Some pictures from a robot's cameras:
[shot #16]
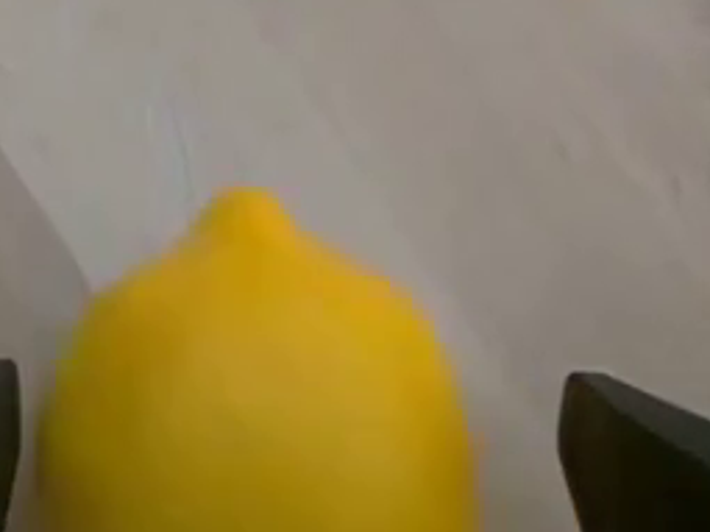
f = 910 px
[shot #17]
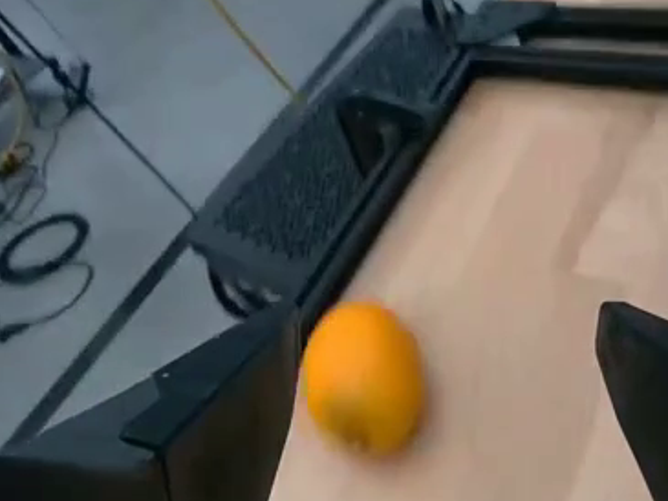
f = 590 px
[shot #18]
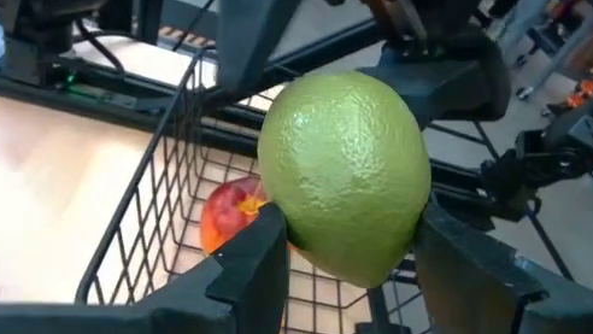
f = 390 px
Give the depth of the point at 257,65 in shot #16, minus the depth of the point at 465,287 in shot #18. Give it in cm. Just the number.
7.0
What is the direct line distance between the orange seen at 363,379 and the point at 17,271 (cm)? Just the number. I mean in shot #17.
204.8
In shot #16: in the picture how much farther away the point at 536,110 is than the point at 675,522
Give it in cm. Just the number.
6.1
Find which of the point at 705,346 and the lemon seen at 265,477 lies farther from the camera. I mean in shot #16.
point at 705,346
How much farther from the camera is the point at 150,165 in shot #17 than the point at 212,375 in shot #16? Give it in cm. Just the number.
207.6
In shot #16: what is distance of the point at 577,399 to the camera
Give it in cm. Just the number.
10.9
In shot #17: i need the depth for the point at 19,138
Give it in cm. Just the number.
260.0
